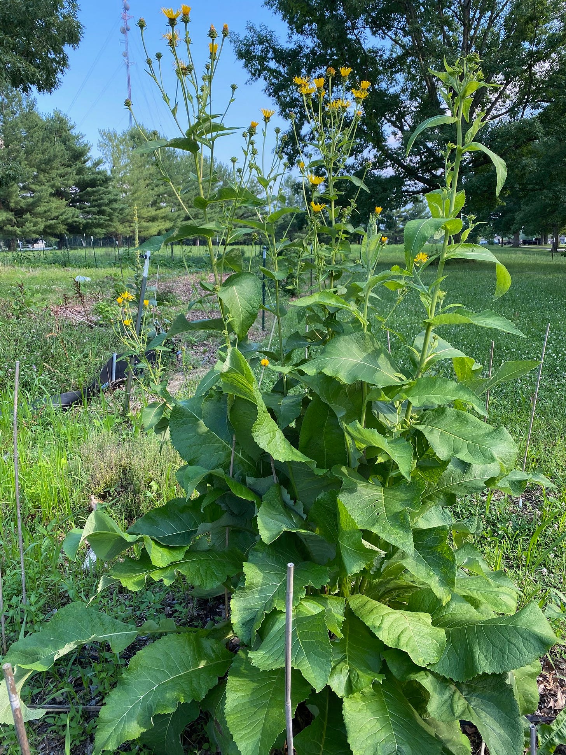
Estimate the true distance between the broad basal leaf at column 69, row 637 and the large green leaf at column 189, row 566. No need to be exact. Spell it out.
Thirty-four centimetres
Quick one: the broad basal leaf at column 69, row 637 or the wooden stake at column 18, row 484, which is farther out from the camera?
The wooden stake
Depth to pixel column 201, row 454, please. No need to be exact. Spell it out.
One hundred fifty centimetres
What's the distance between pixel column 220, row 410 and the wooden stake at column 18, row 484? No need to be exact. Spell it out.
Sixty-five centimetres
